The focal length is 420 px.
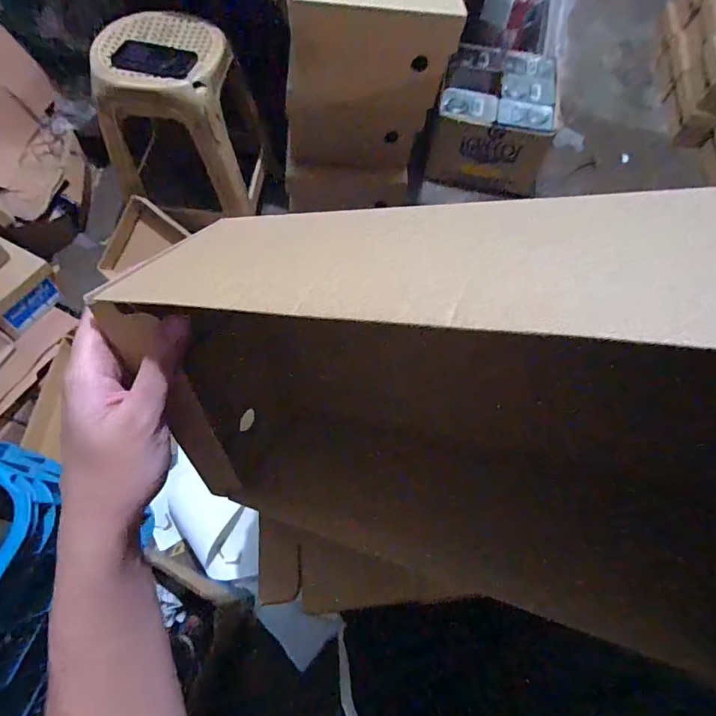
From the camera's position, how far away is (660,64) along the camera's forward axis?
1421 mm

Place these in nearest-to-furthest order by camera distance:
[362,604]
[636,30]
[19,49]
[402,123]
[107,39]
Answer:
[362,604] < [402,123] < [107,39] < [19,49] < [636,30]

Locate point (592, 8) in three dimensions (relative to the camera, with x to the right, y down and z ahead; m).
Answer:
(0.902, -1.346, 1.630)

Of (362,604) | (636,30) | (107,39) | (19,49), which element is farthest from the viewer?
(636,30)

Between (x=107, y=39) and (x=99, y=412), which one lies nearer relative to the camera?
(x=99, y=412)

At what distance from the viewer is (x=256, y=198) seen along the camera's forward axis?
114.6cm

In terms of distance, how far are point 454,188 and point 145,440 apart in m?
1.286

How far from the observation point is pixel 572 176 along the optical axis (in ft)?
4.455

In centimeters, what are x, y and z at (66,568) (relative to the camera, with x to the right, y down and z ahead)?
(-17.1, 12.3, 24.8)

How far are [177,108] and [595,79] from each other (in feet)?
4.603

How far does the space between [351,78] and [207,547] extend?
873 mm

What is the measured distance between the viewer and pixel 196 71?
0.849 m

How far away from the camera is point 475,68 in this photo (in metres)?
1.234

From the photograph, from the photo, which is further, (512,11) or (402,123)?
(512,11)

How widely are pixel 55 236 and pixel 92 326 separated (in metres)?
1.123

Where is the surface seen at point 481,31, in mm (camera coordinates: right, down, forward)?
(346, -912, 1183)

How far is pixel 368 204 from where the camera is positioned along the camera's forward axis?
2.469 feet

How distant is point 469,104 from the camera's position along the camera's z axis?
3.786 ft

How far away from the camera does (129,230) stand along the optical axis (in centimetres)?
100.9

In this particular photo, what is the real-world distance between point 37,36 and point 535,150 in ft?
4.345

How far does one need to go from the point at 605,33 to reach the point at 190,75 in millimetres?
1586

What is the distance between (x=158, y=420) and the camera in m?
0.253
